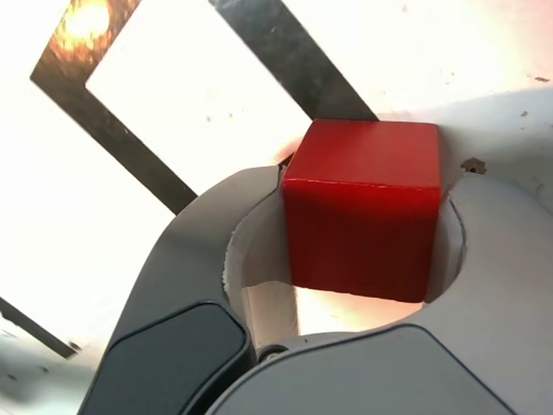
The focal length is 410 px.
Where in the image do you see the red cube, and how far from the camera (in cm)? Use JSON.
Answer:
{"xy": [363, 208], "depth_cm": 10.1}

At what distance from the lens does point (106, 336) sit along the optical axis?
0.262 meters

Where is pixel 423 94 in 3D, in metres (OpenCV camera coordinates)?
(0.045, -0.034, 0.122)

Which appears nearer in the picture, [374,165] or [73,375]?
[374,165]

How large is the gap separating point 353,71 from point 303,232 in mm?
53

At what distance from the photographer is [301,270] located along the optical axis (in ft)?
0.388

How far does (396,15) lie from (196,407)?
0.108 metres

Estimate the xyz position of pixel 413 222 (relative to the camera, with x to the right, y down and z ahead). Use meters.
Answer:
(0.034, 0.004, 0.099)

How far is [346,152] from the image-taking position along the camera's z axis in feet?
0.370

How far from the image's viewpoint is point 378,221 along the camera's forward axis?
0.102 meters

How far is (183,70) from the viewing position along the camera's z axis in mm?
142

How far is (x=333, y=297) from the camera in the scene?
181 mm

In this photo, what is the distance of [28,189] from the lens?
0.660 ft

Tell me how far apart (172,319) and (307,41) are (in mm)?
91

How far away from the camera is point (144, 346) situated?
6.9 centimetres

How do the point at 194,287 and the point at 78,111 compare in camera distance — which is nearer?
the point at 194,287

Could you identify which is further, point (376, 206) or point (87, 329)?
point (87, 329)
